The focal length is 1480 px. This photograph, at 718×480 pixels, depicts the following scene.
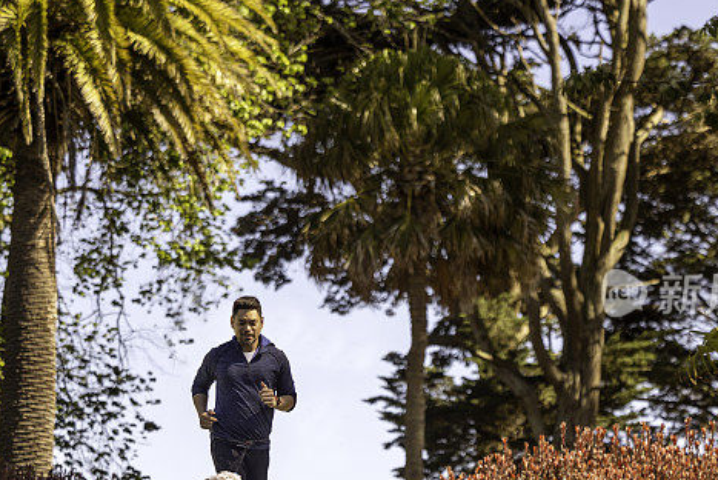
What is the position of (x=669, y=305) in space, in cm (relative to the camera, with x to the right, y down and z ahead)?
(718, 151, 3429)

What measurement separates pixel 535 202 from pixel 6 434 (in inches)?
500

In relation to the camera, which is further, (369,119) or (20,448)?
(369,119)

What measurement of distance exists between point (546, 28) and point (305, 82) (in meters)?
5.33

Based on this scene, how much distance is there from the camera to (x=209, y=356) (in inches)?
516

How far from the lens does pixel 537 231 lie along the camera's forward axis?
28792 mm

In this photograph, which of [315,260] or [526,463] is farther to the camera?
[315,260]

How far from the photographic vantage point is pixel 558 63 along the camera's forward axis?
3197cm

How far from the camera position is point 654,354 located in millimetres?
33955

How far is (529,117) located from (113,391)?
981cm

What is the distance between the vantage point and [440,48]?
34.0m

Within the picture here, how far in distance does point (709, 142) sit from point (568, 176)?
4689 millimetres

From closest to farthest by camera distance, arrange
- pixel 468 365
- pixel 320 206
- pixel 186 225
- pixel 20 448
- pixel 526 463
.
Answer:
pixel 526 463 → pixel 20 448 → pixel 186 225 → pixel 320 206 → pixel 468 365

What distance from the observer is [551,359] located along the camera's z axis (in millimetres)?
31806

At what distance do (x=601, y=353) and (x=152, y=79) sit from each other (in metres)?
13.2

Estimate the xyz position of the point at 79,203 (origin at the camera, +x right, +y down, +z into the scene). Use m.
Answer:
(-4.71, -0.61, 24.82)

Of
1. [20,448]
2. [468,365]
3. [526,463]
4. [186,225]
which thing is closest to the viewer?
[526,463]

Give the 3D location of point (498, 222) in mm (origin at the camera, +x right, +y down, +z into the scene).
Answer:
(2711, -340, 28735)

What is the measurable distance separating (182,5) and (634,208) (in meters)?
14.6

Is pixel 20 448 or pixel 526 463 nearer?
pixel 526 463

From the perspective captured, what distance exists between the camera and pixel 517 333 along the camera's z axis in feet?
117

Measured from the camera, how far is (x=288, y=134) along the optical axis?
2880 centimetres

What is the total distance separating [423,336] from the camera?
29204mm
